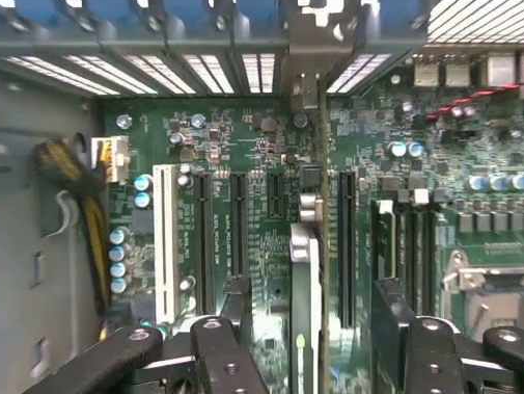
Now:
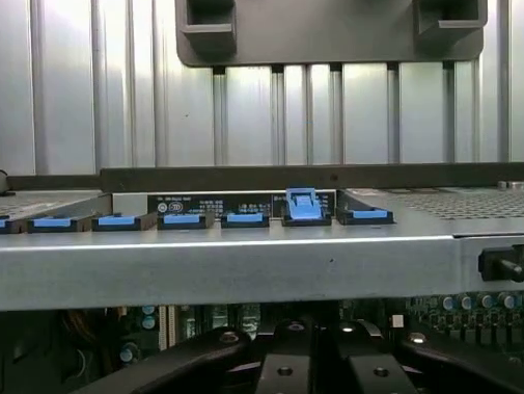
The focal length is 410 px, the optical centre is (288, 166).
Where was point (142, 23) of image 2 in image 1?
out of view
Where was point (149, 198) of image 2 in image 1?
hidden
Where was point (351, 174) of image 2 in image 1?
hidden
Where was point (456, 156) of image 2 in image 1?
hidden
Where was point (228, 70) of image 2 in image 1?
out of view
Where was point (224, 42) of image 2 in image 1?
out of view
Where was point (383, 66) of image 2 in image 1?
out of view
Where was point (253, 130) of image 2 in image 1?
hidden
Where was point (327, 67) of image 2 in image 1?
out of view
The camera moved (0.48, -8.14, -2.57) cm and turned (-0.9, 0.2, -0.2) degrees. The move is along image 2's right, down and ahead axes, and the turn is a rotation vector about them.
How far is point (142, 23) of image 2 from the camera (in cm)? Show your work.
In image 1: out of view, so can't triangulate
Depth by eye ≈ 27.3 cm
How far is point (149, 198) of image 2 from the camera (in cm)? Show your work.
In image 1: hidden, so can't triangulate
Depth by eye ≈ 25.8 cm
